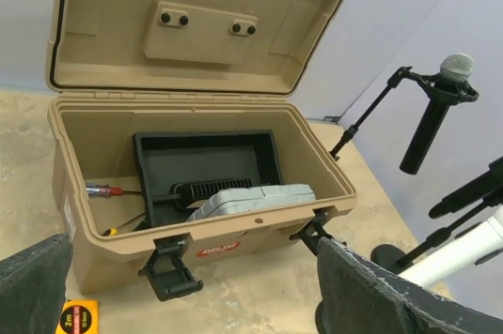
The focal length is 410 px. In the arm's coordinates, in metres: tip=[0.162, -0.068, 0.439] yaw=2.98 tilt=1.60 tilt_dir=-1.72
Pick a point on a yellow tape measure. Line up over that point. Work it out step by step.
Yellow tape measure: pixel (76, 328)
Spot straight below the gripper: below the picture
Offset right in the picture ≈ -0.017 m
Offset up in the picture ≈ 0.129 m
Picture right, in the arm's axes = (cos(yaw), sin(yaw)) = (cos(2.98), sin(2.98)) = (-0.987, 0.161)
Picture up, in the arm's axes = (-sin(yaw), cos(yaw)) = (-0.161, -0.987)
Move = offset right × picture right + offset up × picture up = -0.017 × (-0.987, 0.161) + 0.129 × (-0.161, -0.987) = (-0.004, -0.130) m
New position = tip + move = (0.162, -0.068) + (-0.004, -0.130) = (0.158, -0.198) m
Length of the move = √((-0.004)² + (-0.130)²) = 0.130 m
Lined up to begin with (within 0.02 m)? 0.130 ≥ 0.02, so no
